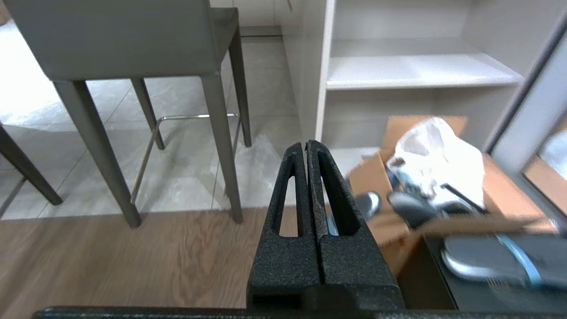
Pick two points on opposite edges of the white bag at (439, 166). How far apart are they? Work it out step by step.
Actual size ≈ 27.6 cm
Opposite edges: (403, 135), (484, 205)
Apparent size = √((484 − 403)² + (205 − 135)²) = 107 px
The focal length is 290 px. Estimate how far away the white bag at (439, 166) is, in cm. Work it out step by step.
Distance = focal length × actual size ÷ apparent size = 290 × 27.6 ÷ 107 = 74.8 cm
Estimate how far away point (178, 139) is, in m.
1.297
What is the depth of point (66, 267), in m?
0.838
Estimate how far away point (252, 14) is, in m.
2.247
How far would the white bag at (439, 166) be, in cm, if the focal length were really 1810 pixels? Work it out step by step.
Distance = focal length × actual size ÷ apparent size = 1810 × 27.6 ÷ 107 = 466.9 cm
